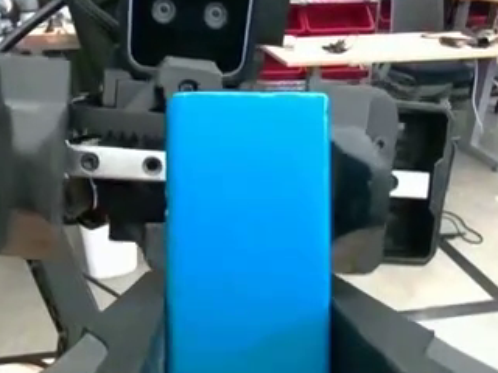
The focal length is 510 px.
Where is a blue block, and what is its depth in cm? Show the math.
Position in the image: (248, 258)
Endpoints: (164, 262), (330, 262)
Size in the image = 330 - 164 = 166 px
True size ≈ 2.9 cm
Distance from the camera = focal length · true size / size in the image = 510 · 2.9 / 166 = 8.9 cm
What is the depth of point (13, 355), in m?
1.827
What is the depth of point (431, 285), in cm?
220.0
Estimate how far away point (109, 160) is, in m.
0.161
